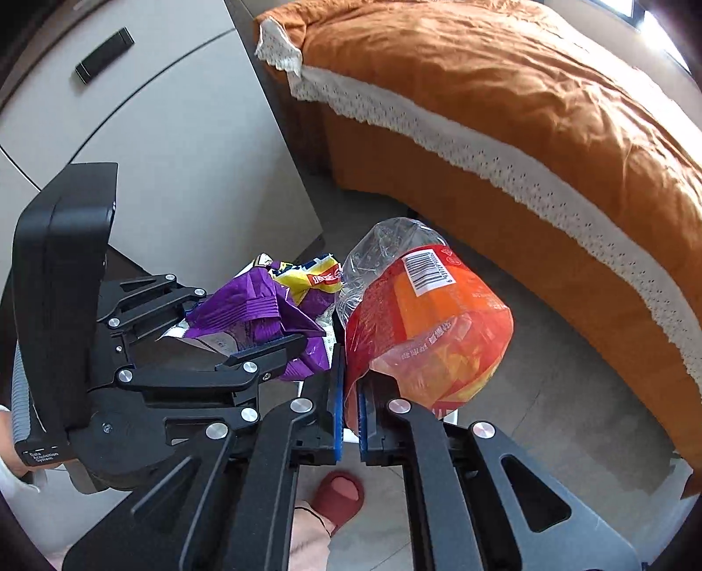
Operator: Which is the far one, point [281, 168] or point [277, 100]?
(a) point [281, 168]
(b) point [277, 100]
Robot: b
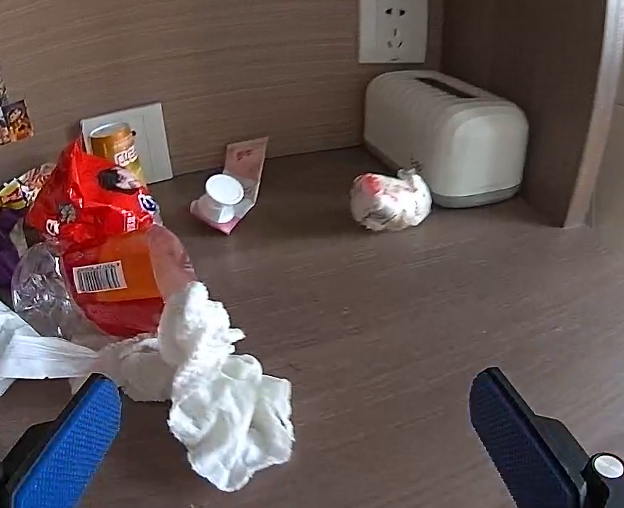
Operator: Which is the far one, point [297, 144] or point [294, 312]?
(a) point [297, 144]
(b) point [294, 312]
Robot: a
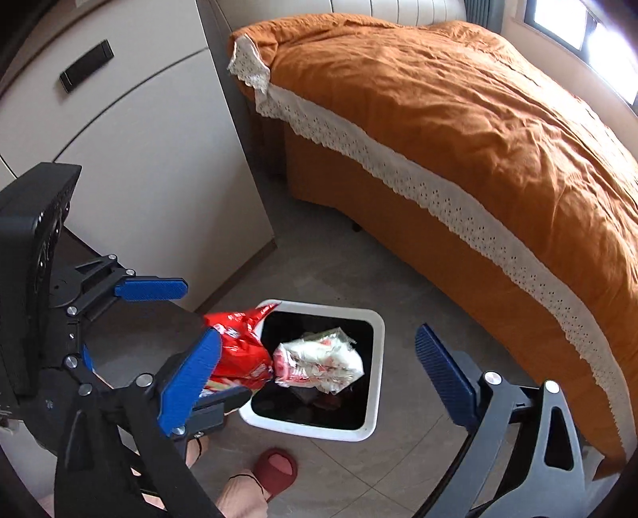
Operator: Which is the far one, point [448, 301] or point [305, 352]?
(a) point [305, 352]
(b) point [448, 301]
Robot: b
